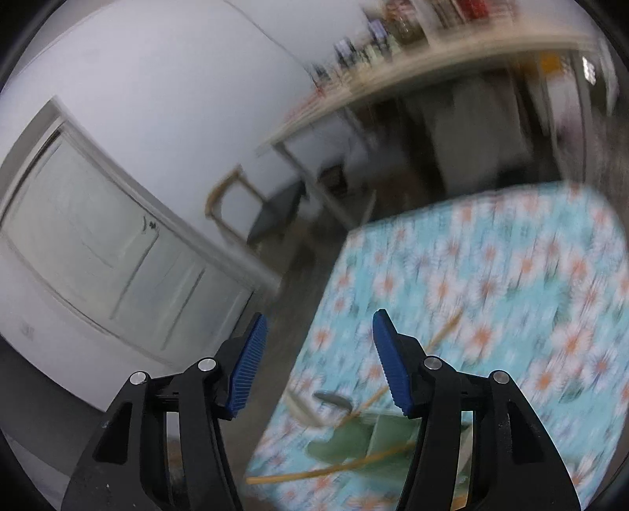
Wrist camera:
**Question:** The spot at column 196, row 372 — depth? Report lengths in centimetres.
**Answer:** 6.8 cm.

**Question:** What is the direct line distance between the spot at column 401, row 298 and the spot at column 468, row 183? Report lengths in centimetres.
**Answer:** 93.1 cm.

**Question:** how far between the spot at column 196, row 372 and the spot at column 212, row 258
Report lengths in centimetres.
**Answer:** 162.1 cm.

